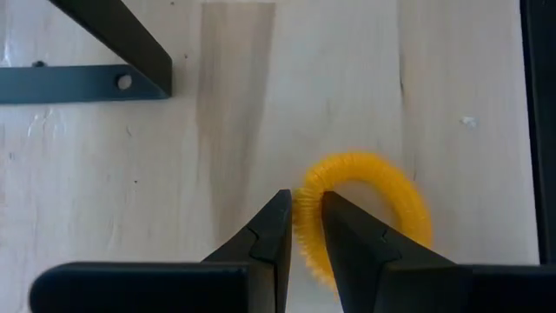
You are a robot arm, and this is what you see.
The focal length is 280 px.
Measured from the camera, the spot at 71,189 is 10.1 centimeters away.
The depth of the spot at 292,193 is 10.0 centimeters.
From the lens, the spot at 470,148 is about 10.1 centimeters away.
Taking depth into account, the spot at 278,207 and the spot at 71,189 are 7.6 centimeters apart.
